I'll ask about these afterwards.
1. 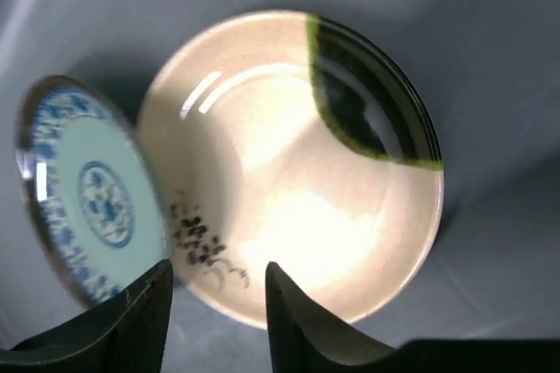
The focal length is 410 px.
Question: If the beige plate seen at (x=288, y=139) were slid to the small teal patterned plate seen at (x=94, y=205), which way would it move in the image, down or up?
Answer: down

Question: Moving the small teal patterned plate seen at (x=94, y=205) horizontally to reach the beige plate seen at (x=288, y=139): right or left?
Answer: right

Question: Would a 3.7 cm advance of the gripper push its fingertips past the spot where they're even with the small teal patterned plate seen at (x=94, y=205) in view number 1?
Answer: no

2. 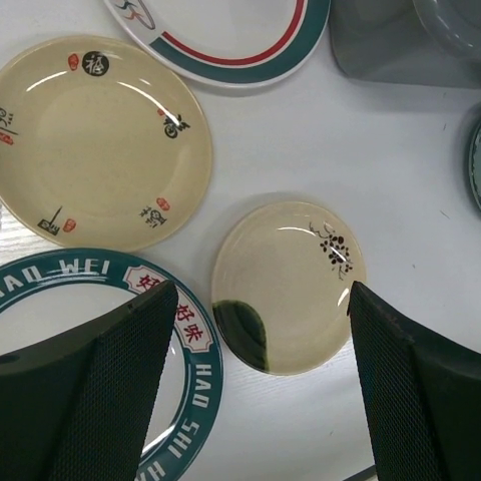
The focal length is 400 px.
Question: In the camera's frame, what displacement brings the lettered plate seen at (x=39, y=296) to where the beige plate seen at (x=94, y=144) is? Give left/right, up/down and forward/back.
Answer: right by 3.1 cm, up by 10.7 cm, forward by 1.6 cm

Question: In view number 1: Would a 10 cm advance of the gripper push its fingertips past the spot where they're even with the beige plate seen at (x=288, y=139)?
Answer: yes

